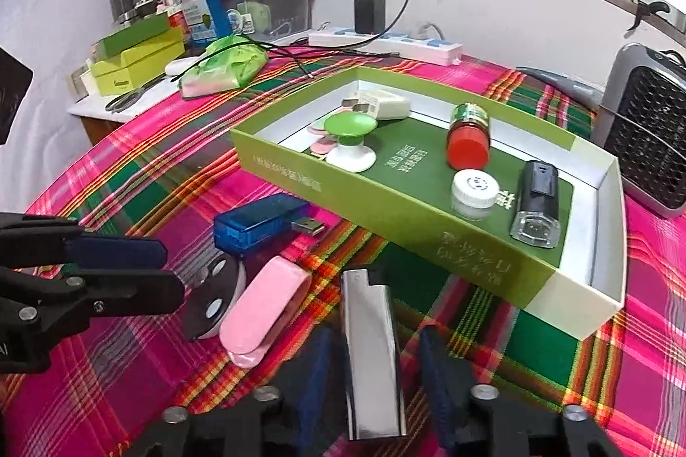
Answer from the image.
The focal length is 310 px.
**Find the true width of the silver lighter. (Unit: millimeters) Return JSON.**
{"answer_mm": 20}

**Estimate the distance from the camera to the silver lighter. (Unit: millimeters) Return JSON.**
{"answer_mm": 112}

**In this picture, how far from the camera is the green box? (Unit: millimeters) Return JSON.**
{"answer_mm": 125}

**Between the green box at pixel (473, 242) and the silver lighter at pixel (374, 362), what's the distance? (Unit: millimeters) Return JSON.**
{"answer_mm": 64}

